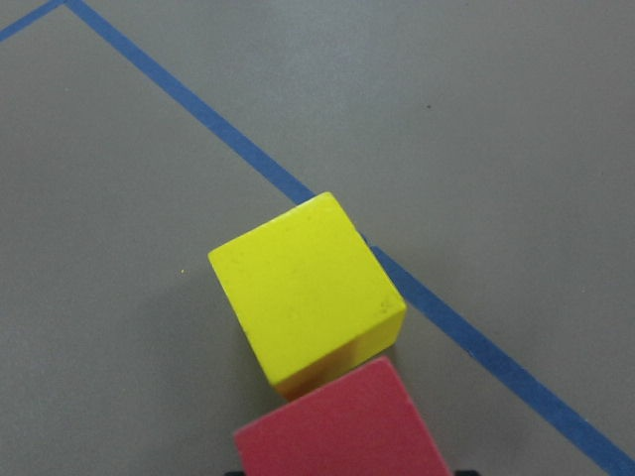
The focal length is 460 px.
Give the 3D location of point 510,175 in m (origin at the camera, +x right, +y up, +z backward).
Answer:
(0.092, 0.031, -0.219)

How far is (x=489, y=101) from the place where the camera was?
23.8 centimetres

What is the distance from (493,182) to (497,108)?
4.5cm

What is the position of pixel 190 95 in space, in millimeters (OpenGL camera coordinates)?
(-71, 81, -257)

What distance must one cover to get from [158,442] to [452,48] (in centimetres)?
24.4

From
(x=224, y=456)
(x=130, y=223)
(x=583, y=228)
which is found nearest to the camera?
(x=224, y=456)

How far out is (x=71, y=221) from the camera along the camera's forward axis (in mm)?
228

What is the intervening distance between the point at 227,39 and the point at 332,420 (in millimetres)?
232

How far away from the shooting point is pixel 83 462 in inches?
7.04

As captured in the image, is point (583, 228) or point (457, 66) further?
point (457, 66)

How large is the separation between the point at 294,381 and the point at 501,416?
0.085 metres

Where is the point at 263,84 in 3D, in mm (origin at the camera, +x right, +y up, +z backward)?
(-30, 86, -256)

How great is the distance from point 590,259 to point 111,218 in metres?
0.221

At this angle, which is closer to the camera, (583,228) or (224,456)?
(224,456)

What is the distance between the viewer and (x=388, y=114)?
24.0 cm

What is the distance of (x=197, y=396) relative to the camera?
0.186 m

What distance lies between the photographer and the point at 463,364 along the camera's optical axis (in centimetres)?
18.3

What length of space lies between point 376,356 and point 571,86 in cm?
17.4

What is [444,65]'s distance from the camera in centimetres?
25.1

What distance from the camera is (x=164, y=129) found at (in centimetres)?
24.8

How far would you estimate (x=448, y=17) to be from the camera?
26.7cm

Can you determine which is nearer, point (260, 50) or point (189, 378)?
point (189, 378)

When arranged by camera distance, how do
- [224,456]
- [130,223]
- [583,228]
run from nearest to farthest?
1. [224,456]
2. [583,228]
3. [130,223]
